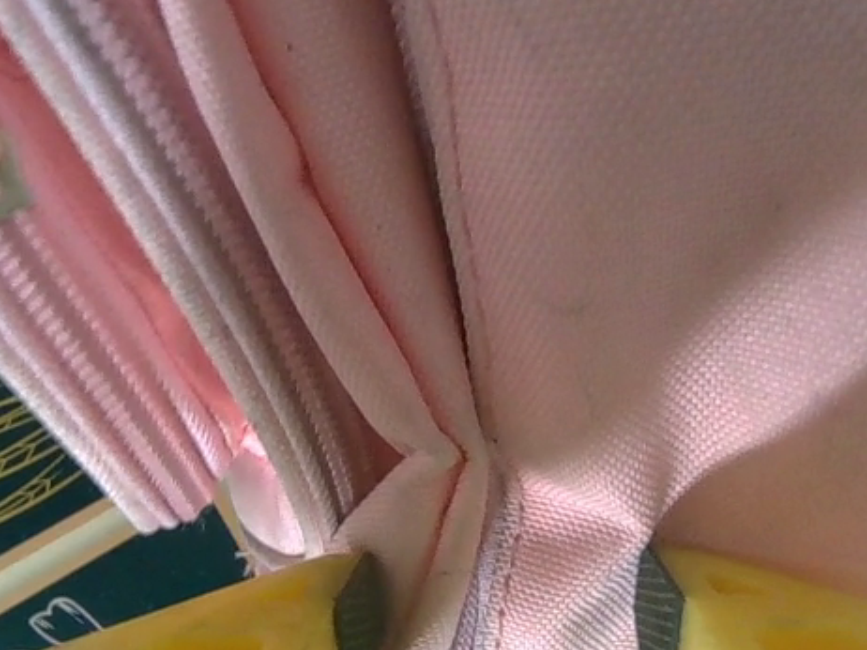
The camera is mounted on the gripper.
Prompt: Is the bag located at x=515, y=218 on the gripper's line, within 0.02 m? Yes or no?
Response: no

